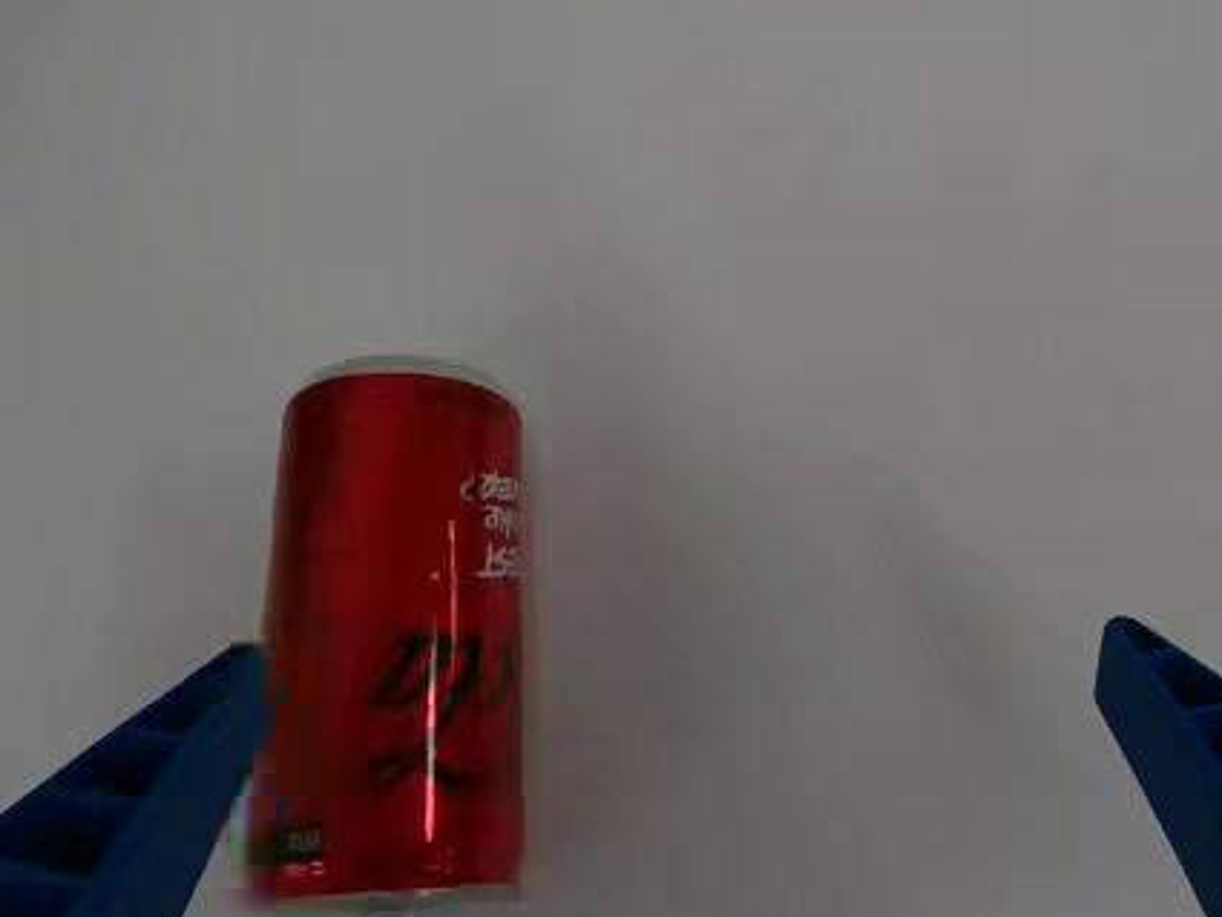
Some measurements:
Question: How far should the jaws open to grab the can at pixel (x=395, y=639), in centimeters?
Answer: 5.0 cm

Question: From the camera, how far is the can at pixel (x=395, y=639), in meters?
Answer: 0.211 m

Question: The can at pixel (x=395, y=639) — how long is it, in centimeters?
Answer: 10.0 cm

